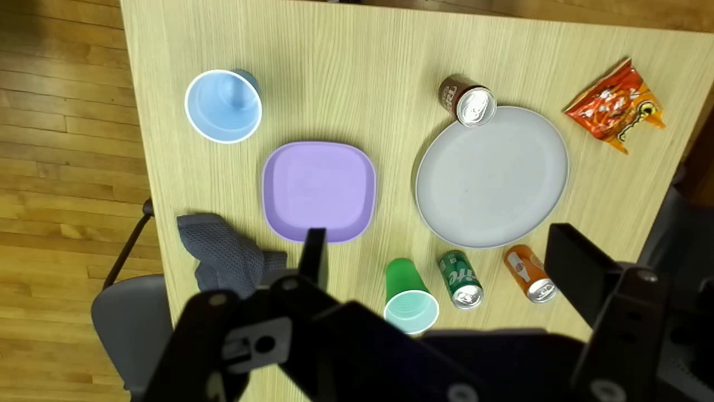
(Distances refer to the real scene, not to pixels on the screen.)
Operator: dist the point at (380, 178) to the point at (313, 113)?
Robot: ~0.155 m
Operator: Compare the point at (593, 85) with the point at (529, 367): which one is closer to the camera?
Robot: The point at (529, 367) is nearer the lens.
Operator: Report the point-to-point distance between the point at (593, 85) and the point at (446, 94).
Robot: Straight line: 0.241 m.
